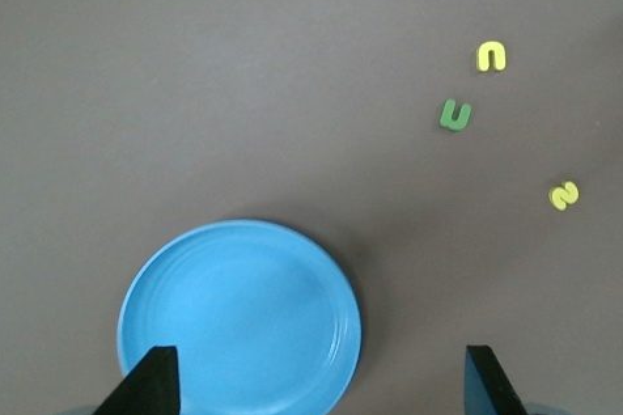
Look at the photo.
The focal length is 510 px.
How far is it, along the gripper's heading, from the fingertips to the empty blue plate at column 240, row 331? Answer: ~0.266 m.
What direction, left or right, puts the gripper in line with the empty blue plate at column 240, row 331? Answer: Left.
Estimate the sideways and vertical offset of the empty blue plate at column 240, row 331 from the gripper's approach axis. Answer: Left by 0.090 m, then down by 0.105 m.
